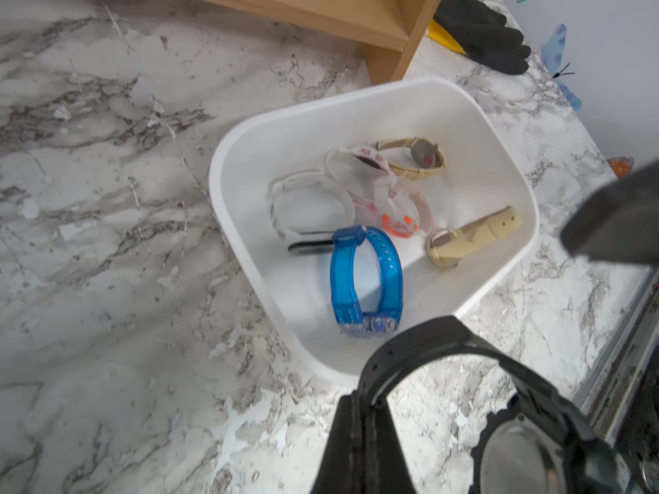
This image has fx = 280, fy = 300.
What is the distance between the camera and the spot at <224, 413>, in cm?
17.7

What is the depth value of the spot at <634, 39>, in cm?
39.9

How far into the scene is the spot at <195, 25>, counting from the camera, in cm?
25.9

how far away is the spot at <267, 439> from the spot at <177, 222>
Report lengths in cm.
14.7

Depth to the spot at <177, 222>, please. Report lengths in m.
0.204

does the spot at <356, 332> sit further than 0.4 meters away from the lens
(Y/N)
N

